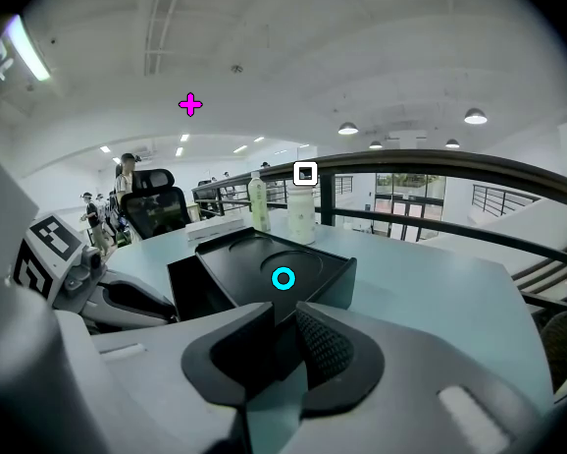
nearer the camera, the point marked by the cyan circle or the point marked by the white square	The point marked by the cyan circle.
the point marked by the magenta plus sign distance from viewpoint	216 centimetres.
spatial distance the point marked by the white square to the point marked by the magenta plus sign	325 centimetres.
